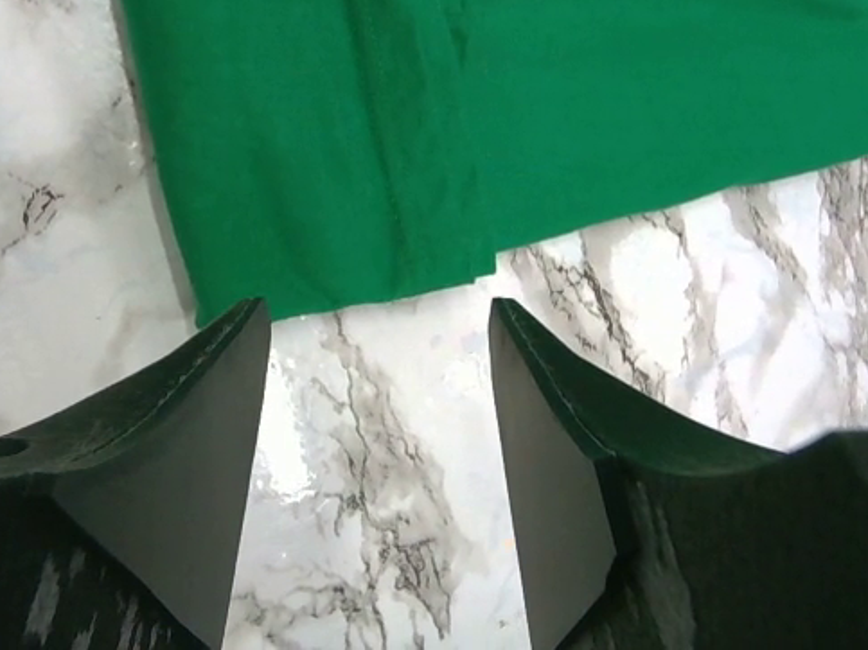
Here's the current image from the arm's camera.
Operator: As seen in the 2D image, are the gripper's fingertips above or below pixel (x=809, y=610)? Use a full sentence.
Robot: In the 2D image, the gripper's fingertips are above pixel (x=809, y=610).
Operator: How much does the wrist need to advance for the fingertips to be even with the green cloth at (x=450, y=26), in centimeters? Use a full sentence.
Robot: The axial distance from the jaws to the green cloth at (x=450, y=26) is 12.3 cm.
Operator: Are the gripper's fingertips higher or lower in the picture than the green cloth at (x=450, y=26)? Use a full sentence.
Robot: In the picture, the gripper's fingertips appear lower than the green cloth at (x=450, y=26).
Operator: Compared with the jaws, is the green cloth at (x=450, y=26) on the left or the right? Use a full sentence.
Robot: The lateral correction needed for the green cloth at (x=450, y=26) is to the right.
